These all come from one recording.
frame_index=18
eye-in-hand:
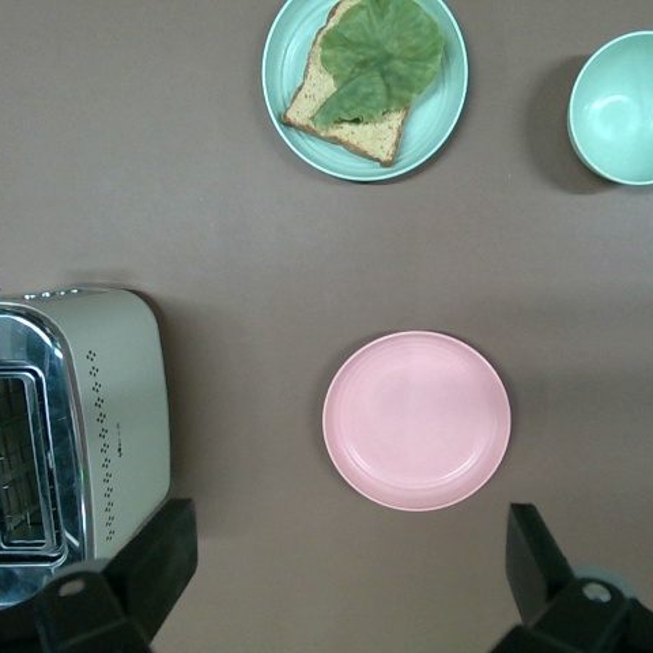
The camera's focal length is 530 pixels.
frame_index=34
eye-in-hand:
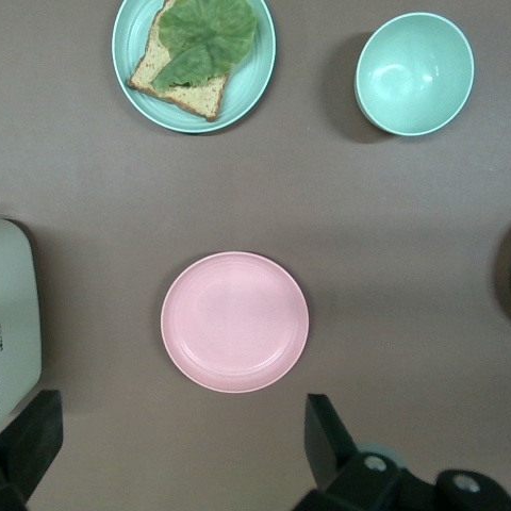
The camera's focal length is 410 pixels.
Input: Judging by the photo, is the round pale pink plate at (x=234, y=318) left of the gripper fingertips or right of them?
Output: Right.
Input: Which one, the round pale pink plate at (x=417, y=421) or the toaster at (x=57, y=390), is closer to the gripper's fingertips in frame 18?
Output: The toaster.
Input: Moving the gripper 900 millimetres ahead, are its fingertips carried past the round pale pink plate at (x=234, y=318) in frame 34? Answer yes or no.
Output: Yes.
